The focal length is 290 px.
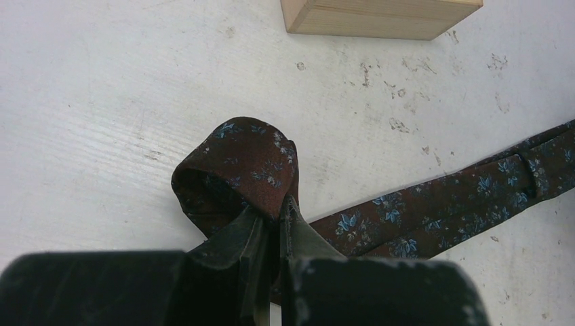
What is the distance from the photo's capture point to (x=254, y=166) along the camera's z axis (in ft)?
0.407

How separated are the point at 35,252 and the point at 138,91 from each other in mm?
106

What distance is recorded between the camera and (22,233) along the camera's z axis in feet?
0.498

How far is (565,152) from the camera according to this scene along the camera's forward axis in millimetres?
324

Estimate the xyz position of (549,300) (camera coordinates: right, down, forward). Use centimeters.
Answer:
(26.7, 13.5, 29.4)

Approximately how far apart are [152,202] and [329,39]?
0.185 metres

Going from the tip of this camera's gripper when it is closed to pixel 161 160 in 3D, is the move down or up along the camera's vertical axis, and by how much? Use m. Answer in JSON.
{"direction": "up", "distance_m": 0.021}

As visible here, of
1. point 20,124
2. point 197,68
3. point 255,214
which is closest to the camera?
point 255,214

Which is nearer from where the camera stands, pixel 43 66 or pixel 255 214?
pixel 255 214

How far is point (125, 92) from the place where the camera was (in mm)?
180

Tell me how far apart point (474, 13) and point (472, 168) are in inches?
7.20

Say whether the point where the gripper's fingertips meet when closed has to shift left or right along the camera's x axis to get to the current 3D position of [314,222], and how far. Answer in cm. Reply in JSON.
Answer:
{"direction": "right", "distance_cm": 2.5}

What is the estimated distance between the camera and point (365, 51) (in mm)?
256

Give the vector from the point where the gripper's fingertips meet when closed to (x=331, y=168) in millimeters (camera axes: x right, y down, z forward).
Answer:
(40, -16, 76)

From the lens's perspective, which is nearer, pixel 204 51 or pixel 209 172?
pixel 209 172

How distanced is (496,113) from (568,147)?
0.347 ft

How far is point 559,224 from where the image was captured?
320mm

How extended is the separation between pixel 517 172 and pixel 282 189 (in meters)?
0.278

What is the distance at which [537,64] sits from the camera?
1.160ft

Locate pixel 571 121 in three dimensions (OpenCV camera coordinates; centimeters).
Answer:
(35.1, -5.6, 35.6)

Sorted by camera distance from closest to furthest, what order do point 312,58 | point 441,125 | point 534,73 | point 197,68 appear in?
1. point 197,68
2. point 312,58
3. point 441,125
4. point 534,73

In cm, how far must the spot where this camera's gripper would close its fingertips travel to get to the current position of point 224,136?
4.2

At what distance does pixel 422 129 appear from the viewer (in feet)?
0.875

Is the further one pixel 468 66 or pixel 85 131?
pixel 468 66

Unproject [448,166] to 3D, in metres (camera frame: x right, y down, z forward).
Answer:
(0.151, 0.000, 0.271)

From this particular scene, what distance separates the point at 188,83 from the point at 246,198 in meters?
0.117

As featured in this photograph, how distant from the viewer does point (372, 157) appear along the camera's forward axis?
0.792 ft
